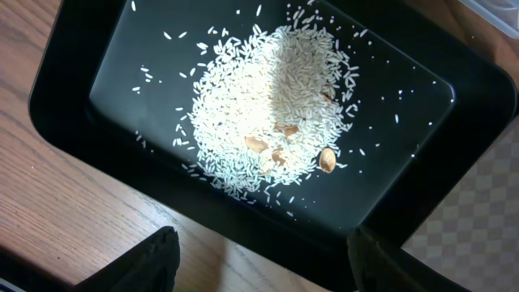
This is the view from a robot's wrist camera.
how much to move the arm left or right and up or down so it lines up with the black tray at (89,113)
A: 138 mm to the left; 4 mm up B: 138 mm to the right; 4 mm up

A

